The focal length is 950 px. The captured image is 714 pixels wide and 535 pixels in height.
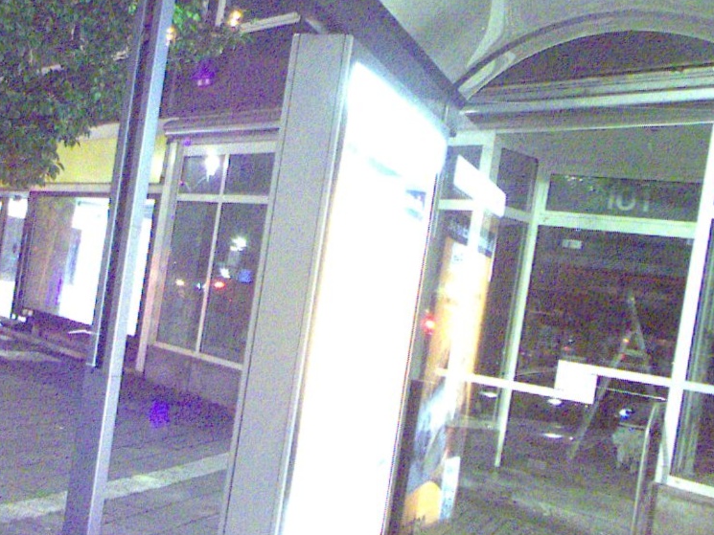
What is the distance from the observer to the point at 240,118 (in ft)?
36.4

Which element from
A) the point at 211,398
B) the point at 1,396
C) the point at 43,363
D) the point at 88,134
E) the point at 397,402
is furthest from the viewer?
the point at 43,363

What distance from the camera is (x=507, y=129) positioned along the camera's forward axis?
8652mm

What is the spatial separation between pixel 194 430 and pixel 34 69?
13.5ft

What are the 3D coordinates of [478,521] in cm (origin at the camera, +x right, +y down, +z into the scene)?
(86, 179, 720)

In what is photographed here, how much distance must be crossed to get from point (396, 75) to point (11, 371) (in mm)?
8750

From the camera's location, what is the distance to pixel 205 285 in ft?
42.2

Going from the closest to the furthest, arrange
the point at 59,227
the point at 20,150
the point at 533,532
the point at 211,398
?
the point at 20,150
the point at 533,532
the point at 211,398
the point at 59,227

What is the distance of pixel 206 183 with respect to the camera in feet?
41.4

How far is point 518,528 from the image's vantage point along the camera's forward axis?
23.4ft

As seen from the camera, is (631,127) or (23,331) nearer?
(631,127)

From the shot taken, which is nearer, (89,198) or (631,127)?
(631,127)

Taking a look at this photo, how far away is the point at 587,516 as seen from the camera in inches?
302

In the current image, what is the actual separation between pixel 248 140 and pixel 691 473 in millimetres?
5732

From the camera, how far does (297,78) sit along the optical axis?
10.4 feet

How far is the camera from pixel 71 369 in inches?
474

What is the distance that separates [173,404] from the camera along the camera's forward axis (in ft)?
34.4

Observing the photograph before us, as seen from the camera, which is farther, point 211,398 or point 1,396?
point 211,398

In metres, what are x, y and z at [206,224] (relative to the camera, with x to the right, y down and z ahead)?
(-2.01, -0.55, 12.61)

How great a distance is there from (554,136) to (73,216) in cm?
926

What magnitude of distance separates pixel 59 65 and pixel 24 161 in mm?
987

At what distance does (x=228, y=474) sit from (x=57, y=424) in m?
1.91

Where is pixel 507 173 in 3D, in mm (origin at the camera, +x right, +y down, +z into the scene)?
(1437, -895, 10051)
